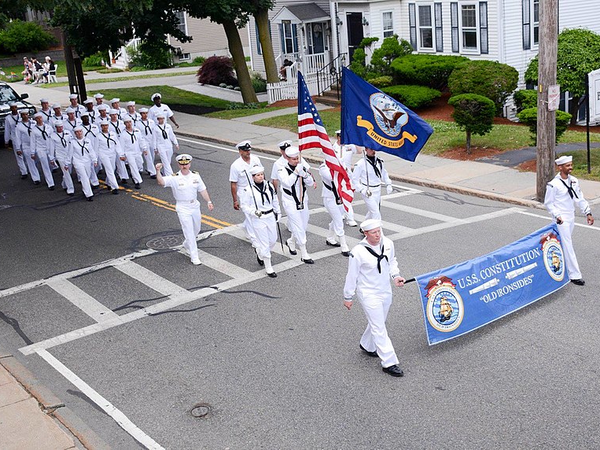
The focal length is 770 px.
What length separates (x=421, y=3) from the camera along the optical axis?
29.5 metres

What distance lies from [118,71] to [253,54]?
1338 centimetres

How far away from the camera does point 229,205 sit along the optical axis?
1692 cm

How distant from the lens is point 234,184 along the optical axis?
12.7 m

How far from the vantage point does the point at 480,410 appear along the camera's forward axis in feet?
26.2

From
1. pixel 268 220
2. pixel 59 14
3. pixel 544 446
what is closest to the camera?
pixel 544 446

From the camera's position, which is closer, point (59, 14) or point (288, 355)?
point (288, 355)

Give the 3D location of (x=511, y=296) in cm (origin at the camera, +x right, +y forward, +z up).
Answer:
(280, 1017, -94)

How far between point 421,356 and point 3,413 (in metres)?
4.87

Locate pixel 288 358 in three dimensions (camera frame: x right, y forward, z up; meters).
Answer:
(-0.14, 9.52, -1.65)

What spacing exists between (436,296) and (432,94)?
61.1ft

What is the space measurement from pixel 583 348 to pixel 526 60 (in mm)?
20340

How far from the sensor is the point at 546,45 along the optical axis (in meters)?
15.4

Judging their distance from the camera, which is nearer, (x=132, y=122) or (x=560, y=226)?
(x=560, y=226)

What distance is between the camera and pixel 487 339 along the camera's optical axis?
31.5 ft

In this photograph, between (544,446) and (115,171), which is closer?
(544,446)

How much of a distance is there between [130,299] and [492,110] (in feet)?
38.7

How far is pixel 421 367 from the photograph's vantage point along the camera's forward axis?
905 centimetres

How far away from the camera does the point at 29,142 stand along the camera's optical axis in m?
20.0

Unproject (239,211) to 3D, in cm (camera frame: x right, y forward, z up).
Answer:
(-130, 1646, 29)

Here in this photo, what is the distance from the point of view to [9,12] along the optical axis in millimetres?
16417

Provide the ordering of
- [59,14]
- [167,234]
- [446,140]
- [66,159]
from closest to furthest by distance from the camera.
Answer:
[167,234]
[66,159]
[446,140]
[59,14]

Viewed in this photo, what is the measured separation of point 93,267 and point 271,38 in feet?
94.7
